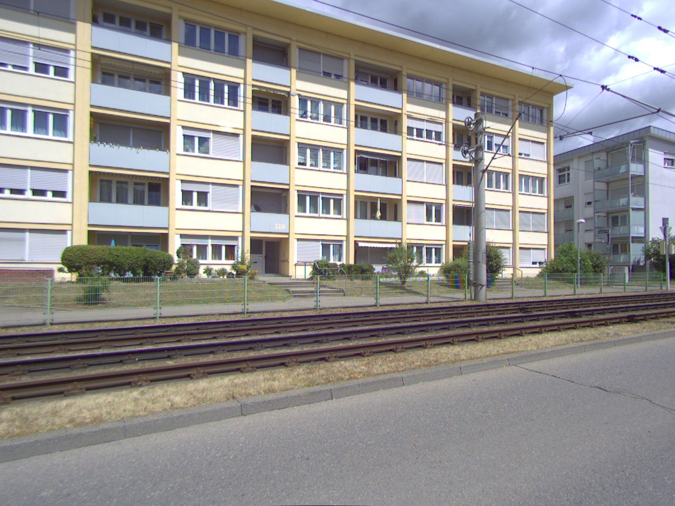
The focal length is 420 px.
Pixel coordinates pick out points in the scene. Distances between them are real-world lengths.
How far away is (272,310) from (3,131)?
14693 mm

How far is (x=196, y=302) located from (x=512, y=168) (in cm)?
2551

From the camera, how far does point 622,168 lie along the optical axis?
40530 millimetres

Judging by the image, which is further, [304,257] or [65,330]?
[304,257]

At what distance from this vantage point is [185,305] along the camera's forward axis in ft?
42.9

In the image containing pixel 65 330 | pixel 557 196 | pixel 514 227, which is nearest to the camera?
pixel 65 330

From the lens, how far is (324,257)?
24622mm

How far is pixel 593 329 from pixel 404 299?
7368mm

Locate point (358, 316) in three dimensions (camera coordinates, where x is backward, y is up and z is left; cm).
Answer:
(-1116, -162, -55)

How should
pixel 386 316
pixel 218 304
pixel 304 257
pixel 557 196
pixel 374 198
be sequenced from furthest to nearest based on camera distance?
pixel 557 196
pixel 374 198
pixel 304 257
pixel 218 304
pixel 386 316

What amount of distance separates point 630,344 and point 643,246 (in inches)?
1544

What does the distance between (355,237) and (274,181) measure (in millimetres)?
6250

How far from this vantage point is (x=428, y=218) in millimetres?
27942

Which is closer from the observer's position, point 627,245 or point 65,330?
point 65,330

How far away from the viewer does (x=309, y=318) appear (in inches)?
465

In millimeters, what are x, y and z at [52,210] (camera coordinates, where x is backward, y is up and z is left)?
(-17984, 1801, 12639)

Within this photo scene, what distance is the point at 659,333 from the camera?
28.4 ft

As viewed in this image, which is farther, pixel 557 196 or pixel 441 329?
pixel 557 196

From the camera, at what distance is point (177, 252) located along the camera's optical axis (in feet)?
62.8

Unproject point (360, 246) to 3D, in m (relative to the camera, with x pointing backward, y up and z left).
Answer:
(-26.22, 0.37, -1.44)

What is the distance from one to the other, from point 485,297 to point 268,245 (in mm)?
11955

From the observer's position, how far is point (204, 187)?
21.2 metres

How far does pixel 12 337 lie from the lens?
8.34 metres
